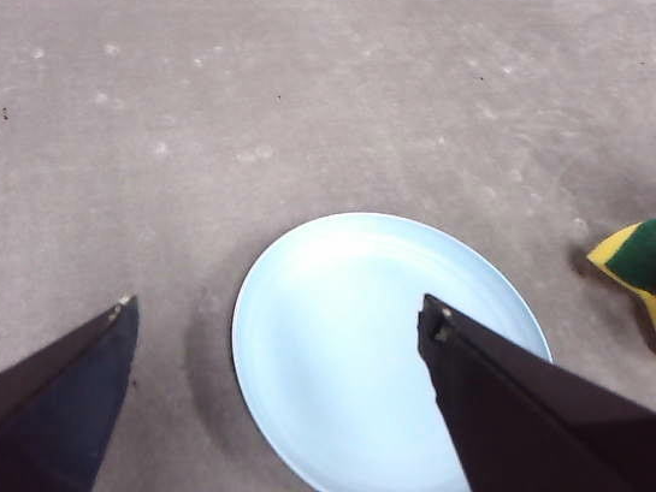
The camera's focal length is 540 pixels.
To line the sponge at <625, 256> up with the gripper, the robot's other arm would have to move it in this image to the left.
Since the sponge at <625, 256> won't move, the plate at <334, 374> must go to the right in the image to meet it.
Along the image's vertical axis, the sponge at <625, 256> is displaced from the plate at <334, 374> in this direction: up.
